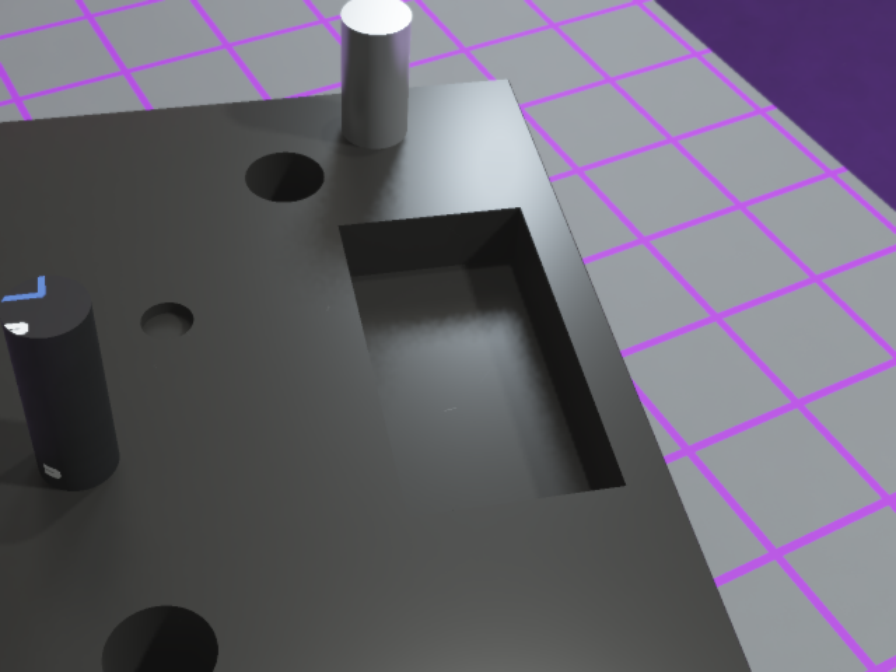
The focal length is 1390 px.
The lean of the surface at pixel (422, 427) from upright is 90 deg.
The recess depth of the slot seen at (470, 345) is 0.02 metres.
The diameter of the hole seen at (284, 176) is 0.02 metres.
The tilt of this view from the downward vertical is 44 deg.
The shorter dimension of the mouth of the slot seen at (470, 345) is 0.05 metres.
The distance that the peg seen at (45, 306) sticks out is 0.05 metres.
